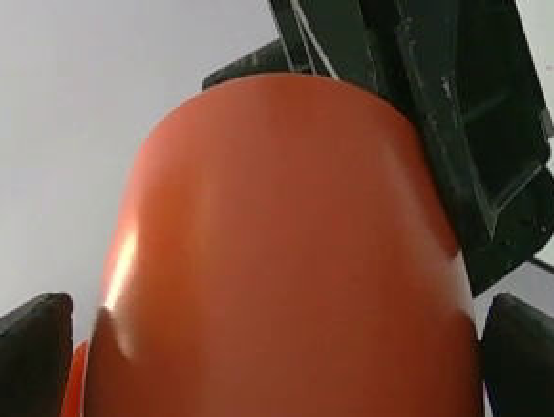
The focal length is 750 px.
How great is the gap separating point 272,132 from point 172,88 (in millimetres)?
551

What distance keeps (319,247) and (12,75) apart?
64.3 centimetres

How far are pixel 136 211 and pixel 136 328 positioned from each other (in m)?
0.03

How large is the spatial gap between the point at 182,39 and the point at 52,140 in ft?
0.55

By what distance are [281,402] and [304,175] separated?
4.6cm

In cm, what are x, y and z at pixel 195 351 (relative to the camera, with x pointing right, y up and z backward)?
(-1.2, -2.2, -11.4)

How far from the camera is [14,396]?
0.12 meters

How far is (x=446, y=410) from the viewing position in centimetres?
11.5

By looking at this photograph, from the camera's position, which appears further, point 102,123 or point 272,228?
point 102,123

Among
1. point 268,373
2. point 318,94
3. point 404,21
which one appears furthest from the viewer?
point 404,21

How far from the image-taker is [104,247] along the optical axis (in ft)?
2.49

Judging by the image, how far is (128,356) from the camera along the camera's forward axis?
122mm

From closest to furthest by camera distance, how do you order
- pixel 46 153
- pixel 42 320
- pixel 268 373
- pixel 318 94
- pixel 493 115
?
pixel 268 373, pixel 42 320, pixel 318 94, pixel 493 115, pixel 46 153

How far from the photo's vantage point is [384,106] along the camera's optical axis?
170 millimetres

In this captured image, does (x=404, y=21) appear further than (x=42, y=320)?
Yes

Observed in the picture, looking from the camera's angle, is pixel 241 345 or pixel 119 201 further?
pixel 119 201

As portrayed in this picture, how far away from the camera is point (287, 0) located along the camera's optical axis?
0.712 ft

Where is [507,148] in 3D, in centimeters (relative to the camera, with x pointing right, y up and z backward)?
(6.6, 1.7, -21.5)

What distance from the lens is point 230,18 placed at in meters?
0.65

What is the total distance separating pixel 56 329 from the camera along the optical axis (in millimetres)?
137

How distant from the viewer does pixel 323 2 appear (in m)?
0.21

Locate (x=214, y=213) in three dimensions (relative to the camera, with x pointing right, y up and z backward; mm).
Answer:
(-11, -1, -133)
